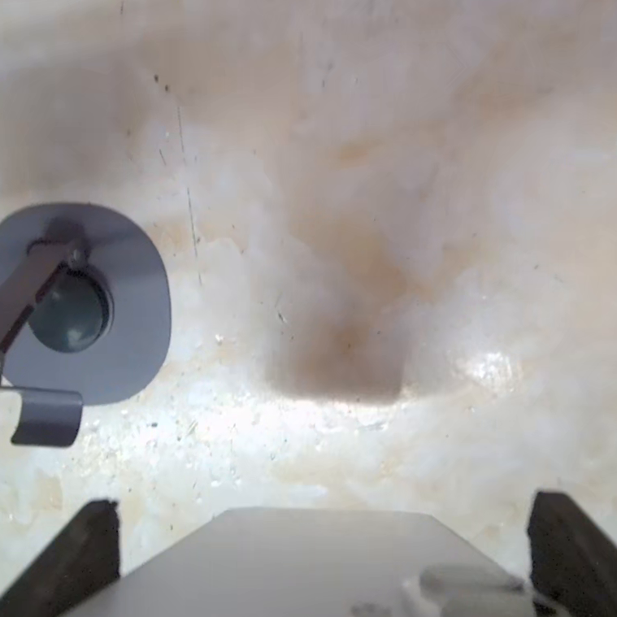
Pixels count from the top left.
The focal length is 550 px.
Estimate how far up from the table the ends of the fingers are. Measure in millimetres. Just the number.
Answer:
134
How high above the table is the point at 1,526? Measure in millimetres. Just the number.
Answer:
0
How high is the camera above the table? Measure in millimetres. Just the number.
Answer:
218
